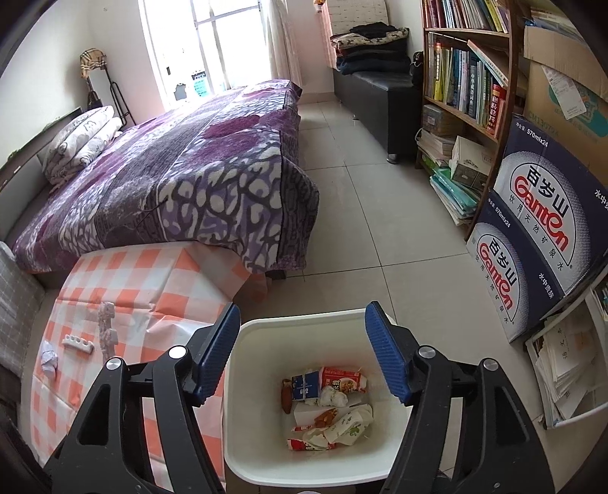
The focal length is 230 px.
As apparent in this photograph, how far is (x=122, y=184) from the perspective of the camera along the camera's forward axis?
49.9 cm

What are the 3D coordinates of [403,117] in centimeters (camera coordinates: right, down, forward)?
(41.8, -54.9, 80.9)

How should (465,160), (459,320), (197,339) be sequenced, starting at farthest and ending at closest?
(465,160) > (459,320) > (197,339)

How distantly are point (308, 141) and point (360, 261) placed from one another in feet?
3.129

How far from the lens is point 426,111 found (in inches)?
28.55

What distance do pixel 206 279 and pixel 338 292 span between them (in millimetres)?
353

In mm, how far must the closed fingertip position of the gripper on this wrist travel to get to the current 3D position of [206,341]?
62

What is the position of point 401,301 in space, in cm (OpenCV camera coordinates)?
(25.7, 14.1, 56.9)

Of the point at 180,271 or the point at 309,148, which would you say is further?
the point at 309,148

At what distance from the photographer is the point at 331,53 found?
138.8 centimetres

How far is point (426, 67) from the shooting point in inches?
24.17

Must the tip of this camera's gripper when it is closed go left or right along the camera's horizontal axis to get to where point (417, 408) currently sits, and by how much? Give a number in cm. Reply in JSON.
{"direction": "right", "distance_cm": 3.2}

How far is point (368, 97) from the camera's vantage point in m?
0.990

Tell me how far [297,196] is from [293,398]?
424 millimetres

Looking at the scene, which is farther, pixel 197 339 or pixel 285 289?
pixel 285 289

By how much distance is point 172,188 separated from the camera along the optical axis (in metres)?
0.433

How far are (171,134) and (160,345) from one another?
80.5 cm

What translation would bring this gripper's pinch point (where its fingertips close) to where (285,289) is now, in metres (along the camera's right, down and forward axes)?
(-0.053, 0.078, 0.511)

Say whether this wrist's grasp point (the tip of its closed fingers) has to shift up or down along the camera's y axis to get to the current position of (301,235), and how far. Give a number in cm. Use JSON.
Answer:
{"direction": "up", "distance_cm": 6.5}

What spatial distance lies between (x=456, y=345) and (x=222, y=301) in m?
0.550

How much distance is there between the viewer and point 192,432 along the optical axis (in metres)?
0.041

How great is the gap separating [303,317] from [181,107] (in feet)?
5.809

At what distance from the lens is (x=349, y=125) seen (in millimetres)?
1457

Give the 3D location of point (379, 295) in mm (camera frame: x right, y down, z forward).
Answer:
(201, 126, 593)

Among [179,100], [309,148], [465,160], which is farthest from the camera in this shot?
[179,100]

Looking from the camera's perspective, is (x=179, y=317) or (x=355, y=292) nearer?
(x=179, y=317)

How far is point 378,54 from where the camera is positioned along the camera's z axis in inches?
41.94
